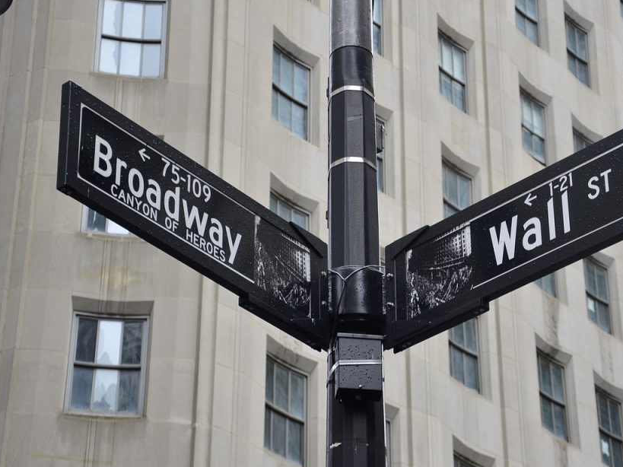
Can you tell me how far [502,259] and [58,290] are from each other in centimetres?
1457

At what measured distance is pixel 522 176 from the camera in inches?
1130

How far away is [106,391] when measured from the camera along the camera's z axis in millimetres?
20437

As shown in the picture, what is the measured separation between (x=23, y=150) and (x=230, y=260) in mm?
15441

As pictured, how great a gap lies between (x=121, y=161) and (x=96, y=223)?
14.9 meters

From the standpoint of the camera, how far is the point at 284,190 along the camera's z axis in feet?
77.1

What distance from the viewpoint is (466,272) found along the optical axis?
7.17 meters

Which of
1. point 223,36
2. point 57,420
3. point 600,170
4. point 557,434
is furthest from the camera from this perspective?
point 557,434

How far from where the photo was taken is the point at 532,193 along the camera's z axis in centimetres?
719

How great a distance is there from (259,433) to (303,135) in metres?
6.31

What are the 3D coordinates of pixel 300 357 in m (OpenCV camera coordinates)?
(-0.19, 2.03, 22.18)

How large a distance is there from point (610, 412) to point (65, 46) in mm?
14645

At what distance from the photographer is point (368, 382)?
6854mm

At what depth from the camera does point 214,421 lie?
66.0ft

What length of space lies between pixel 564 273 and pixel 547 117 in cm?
413

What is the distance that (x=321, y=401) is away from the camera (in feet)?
73.0

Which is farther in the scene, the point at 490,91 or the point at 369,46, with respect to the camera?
the point at 490,91

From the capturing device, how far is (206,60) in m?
23.2

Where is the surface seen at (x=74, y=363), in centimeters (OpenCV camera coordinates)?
(-361, 198, 2055)

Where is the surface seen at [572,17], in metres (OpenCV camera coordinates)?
(6.63, -5.48, 34.25)

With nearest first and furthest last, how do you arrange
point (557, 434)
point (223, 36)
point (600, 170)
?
point (600, 170), point (223, 36), point (557, 434)

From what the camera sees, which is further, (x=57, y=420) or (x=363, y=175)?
(x=57, y=420)

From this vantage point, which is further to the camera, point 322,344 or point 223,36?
point 223,36
